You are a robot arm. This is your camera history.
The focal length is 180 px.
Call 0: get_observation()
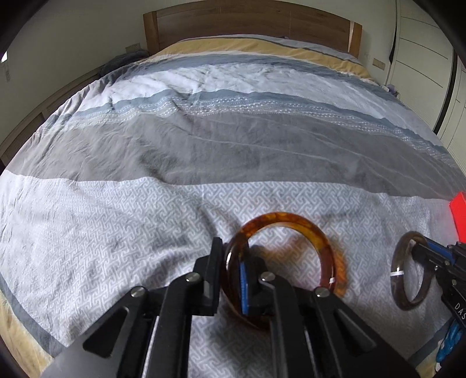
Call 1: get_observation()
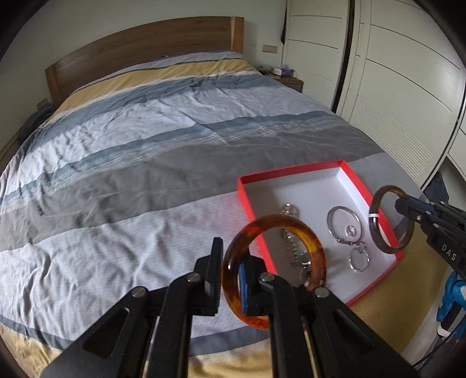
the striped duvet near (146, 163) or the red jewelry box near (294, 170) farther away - The striped duvet.
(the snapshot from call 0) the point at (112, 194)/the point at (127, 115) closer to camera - The point at (112, 194).
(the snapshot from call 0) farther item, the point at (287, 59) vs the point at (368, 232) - The point at (287, 59).
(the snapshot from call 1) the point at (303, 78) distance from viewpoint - 1318 millimetres.
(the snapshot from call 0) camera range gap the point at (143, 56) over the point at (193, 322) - 959 millimetres.
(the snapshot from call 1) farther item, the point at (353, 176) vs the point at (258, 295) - The point at (353, 176).
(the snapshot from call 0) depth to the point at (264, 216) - 111 millimetres.
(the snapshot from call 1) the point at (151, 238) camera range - 219 millimetres.
